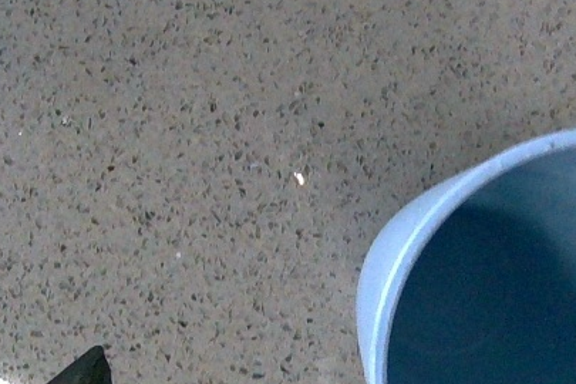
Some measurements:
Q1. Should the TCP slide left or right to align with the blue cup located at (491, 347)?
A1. Right, no doubt.

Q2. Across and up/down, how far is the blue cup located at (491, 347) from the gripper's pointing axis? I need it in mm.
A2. Move 62 mm right and 58 mm down.

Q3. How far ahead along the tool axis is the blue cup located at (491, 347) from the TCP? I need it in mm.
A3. 71 mm more.

